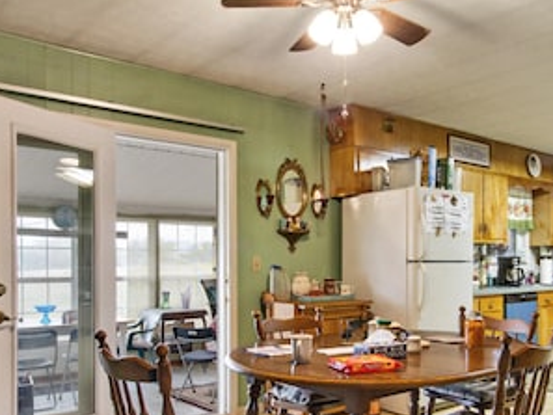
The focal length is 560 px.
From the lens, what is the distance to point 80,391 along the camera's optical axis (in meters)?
3.52

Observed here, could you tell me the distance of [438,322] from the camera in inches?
169

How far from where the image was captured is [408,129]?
518 cm

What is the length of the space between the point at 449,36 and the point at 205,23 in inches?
54.4

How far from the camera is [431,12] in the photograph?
119 inches

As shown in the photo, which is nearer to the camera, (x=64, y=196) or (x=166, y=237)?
(x=64, y=196)

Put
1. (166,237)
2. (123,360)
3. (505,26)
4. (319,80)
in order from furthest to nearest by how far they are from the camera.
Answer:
1. (166,237)
2. (319,80)
3. (505,26)
4. (123,360)

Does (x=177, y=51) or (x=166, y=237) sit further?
(x=166, y=237)

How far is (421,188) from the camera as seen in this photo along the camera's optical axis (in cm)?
429

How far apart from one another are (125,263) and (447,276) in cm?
448

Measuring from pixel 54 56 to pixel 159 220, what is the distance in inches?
167

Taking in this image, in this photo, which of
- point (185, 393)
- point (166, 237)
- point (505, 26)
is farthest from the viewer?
point (166, 237)

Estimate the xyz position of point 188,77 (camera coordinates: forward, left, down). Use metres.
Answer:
(4.17, 0.60, -0.90)

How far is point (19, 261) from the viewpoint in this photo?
3.26 m

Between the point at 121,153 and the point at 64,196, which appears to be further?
the point at 121,153

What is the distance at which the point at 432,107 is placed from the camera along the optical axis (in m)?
4.76

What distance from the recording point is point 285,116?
185 inches

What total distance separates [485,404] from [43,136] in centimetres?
275

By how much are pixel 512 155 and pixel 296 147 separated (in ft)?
9.20

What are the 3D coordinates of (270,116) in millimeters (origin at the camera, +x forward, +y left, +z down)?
(4619, 30, -707)

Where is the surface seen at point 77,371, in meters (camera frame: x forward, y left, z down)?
(3.54, 1.25, 1.04)

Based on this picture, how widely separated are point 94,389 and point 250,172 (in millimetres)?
1935

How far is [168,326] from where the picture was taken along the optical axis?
6.19 metres
